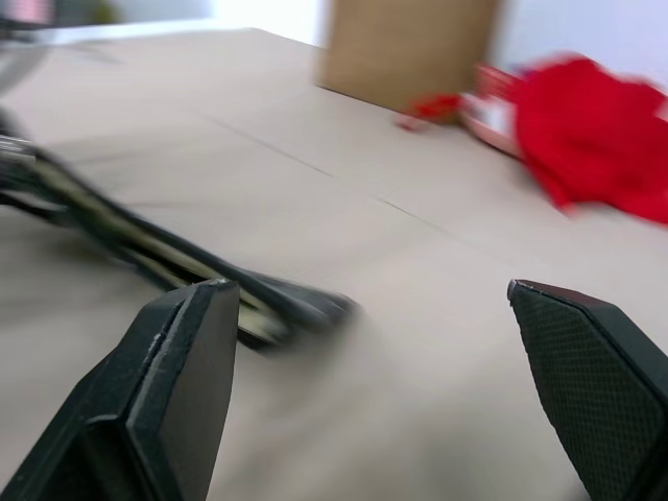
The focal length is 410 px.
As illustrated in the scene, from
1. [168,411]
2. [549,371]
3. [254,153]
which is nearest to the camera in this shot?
[168,411]

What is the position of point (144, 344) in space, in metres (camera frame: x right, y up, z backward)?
(-0.029, -0.015, -0.064)

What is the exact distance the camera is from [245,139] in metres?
0.445

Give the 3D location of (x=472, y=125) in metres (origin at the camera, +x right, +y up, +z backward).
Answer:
(0.185, 0.160, -0.527)

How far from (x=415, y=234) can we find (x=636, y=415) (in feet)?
0.919

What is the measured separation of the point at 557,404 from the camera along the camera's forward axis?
8.0 cm

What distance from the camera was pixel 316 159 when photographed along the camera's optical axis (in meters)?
0.425

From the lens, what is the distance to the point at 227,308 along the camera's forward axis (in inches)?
3.54

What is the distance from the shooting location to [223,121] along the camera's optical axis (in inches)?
18.84

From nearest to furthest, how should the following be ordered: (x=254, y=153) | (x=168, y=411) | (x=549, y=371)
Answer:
(x=168, y=411)
(x=549, y=371)
(x=254, y=153)

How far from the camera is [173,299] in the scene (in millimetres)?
76

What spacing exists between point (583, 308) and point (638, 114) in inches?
19.52

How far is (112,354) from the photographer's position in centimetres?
6.2

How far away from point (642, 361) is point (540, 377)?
28mm

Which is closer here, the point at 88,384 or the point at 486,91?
the point at 88,384

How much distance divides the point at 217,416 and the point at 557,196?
41.5cm

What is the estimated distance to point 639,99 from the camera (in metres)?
0.453

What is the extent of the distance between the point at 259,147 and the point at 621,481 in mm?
414

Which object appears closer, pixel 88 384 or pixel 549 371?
pixel 88 384

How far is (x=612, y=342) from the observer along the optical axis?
0.066 meters

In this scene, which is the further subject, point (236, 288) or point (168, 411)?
point (236, 288)

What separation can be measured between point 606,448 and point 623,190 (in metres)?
0.433

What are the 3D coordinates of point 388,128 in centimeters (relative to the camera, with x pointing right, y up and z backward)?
(7.5, 15.2, -51.6)
